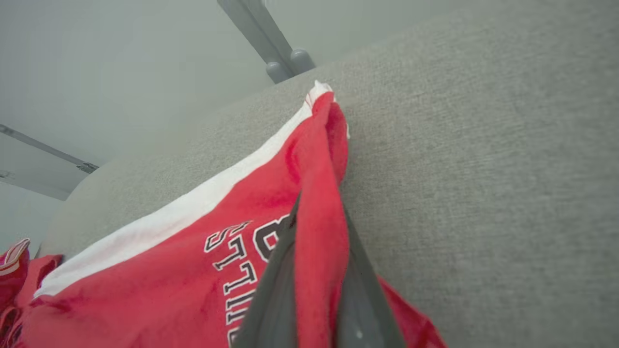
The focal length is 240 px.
Prompt: The red shorts at 169,270 is how far from point 452,179?
Response: 0.166 m

Prompt: which of point 102,106 and the red shorts at 169,270 does the camera see from farther away
Response: point 102,106

Prompt: Can you tell how far point 94,98 is from the camera?
Response: 0.655 m

Prompt: How far are point 443,293 and point 433,234 from each other?
Response: 0.024 m

